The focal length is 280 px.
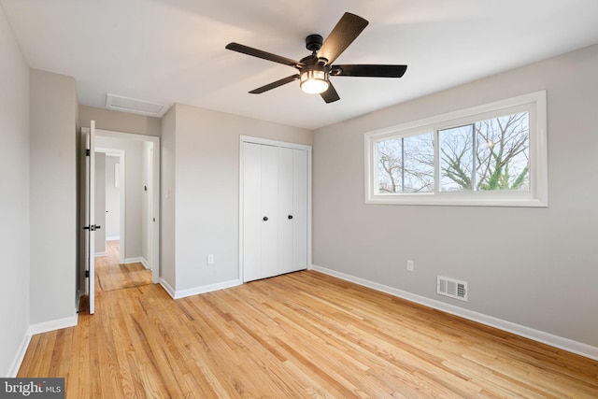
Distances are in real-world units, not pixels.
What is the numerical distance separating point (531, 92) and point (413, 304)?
95.2 inches

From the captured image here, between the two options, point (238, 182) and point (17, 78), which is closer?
point (17, 78)

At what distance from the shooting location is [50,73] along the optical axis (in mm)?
2600

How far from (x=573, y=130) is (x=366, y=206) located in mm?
2172

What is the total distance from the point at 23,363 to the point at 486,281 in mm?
3967

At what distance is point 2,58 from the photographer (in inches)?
68.7

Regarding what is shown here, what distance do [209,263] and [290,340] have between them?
1713 mm

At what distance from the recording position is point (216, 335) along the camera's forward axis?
2510 millimetres

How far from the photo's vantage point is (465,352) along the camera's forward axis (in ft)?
7.35

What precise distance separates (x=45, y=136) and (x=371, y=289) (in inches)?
157

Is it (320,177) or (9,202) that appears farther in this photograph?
(320,177)

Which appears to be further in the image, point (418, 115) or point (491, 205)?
point (418, 115)

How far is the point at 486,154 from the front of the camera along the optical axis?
2.83 metres

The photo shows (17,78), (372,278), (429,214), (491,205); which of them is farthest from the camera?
(372,278)

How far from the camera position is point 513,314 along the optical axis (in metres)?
2.55

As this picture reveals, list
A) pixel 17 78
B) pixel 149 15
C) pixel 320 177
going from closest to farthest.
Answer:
pixel 149 15 < pixel 17 78 < pixel 320 177

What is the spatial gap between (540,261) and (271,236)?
10.4 feet

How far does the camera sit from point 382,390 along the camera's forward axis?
5.96 ft

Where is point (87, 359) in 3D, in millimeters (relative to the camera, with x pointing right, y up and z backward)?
(-1627, -1228, -2131)

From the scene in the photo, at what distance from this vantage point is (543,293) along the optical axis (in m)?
2.40

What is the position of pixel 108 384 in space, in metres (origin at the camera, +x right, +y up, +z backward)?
(-1.27, -1.23, -1.85)

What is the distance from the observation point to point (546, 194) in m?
2.37

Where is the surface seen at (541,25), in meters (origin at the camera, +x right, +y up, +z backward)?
(1.66, 1.19, -1.90)
